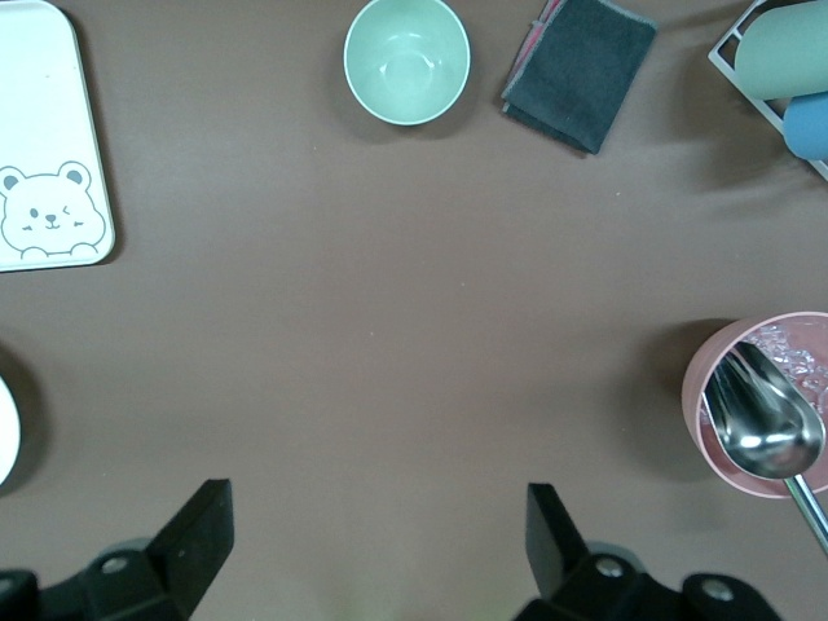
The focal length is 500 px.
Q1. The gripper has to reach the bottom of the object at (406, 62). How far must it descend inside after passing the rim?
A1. 2.9 centimeters

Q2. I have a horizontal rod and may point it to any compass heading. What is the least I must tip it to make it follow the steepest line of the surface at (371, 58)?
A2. 32 deg

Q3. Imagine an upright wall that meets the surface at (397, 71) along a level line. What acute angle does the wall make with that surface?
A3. 85 deg

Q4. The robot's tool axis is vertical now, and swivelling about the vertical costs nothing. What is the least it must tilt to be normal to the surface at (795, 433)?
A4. 32 deg

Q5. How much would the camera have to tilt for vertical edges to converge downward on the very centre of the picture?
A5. 10 deg

